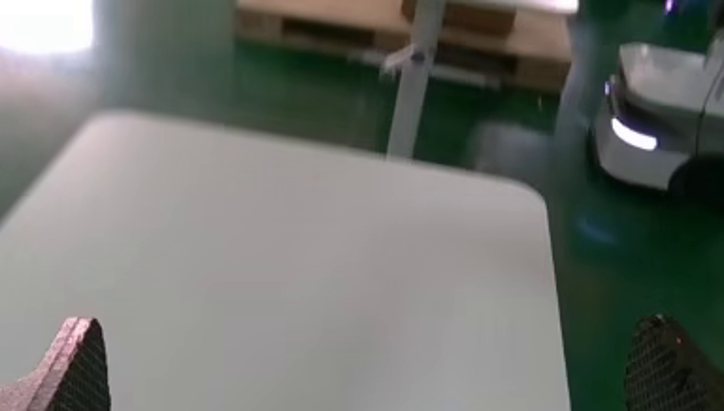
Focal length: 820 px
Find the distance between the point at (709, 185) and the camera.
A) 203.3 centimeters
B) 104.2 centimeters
A) 203.3 centimeters
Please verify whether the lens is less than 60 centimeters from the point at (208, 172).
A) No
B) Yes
A) No
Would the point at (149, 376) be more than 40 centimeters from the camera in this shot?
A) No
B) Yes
B) Yes
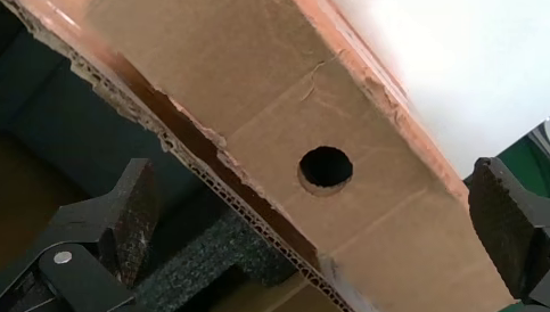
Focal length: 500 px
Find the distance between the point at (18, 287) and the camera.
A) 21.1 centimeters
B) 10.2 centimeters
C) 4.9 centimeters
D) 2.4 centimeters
B) 10.2 centimeters
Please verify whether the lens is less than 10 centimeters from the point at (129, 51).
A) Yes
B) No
B) No
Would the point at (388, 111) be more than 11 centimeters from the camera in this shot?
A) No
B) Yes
B) Yes
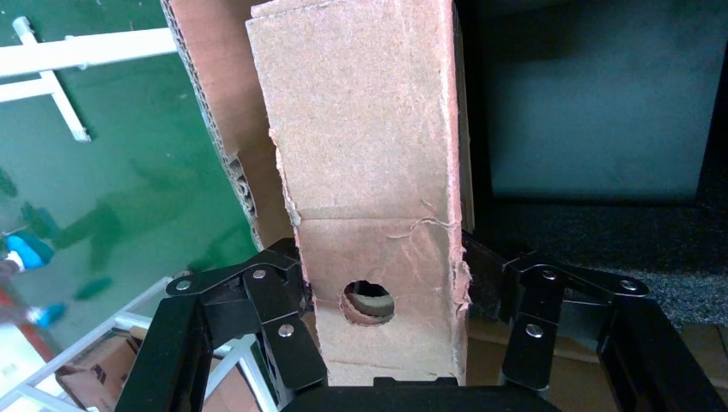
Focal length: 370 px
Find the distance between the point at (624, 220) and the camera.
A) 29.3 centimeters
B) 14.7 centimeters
A) 29.3 centimeters
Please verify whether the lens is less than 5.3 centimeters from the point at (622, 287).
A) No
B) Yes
A) No
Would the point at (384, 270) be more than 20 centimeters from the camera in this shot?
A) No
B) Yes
A) No
